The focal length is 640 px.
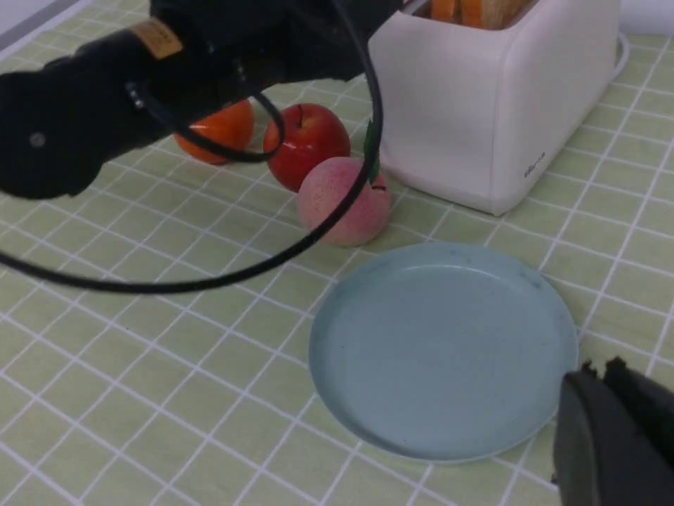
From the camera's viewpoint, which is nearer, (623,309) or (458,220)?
(623,309)

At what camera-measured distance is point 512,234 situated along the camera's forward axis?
53.0 cm

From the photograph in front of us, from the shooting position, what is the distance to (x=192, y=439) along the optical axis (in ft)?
1.463

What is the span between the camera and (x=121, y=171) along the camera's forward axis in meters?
0.698

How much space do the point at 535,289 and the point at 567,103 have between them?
0.540 ft

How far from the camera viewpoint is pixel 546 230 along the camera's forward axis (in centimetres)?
52.6

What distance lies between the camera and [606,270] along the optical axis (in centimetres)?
48.6

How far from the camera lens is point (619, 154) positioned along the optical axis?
22.67 inches

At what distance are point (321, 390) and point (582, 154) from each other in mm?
334

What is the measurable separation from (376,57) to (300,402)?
264 millimetres

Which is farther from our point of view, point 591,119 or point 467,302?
point 591,119

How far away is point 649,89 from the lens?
25.04 inches

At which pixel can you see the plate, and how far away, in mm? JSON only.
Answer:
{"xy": [442, 351], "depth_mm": 456}

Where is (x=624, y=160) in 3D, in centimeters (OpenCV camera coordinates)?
(25.7, -8.3, 56.9)

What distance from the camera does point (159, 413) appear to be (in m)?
0.466

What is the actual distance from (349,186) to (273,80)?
0.144 m

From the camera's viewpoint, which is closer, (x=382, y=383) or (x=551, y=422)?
(x=551, y=422)

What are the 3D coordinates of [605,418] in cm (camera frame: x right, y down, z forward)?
(3.9, 2.4, 9.1)
